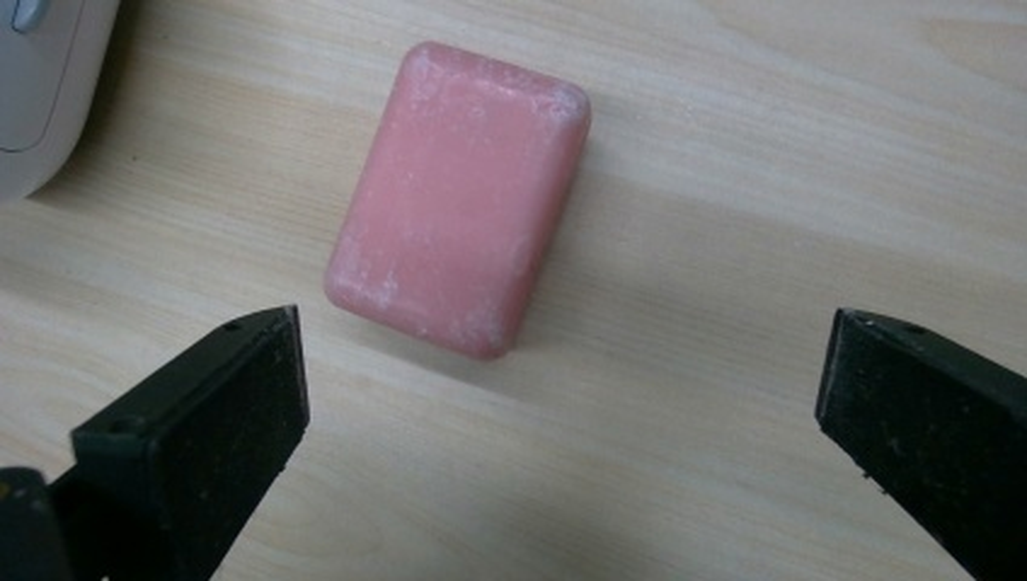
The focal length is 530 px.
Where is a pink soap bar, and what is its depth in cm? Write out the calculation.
Position in the image: (483, 129)
Edges: (410, 333), (507, 65)
Apparent size = sqrt((507 - 410)^2 + (333 - 65)^2) = 285 px
Real size: about 7.4 cm
Distance from the camera = focal length * real size / apparent size = 530 * 7.4 / 285 = 13.8 cm
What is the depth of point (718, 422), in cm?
15.3
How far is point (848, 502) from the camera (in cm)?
14.7
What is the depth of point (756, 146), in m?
0.154
